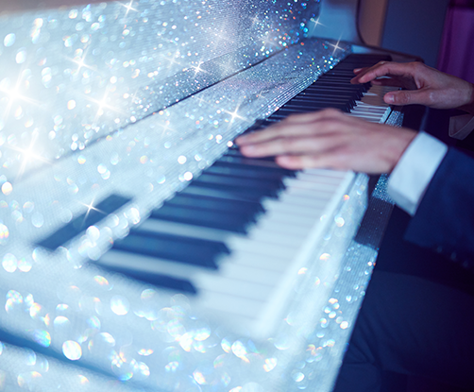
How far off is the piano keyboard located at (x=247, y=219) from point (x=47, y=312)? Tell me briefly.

Best guess: 0.397 metres.

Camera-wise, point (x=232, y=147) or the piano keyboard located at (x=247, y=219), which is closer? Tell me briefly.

The piano keyboard located at (x=247, y=219) is nearer.

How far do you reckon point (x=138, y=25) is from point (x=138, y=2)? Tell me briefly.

My estimate is 0.053 metres.

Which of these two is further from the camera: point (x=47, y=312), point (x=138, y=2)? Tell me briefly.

It's point (x=138, y=2).

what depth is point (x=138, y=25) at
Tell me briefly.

Somewhere near 1.163 metres.

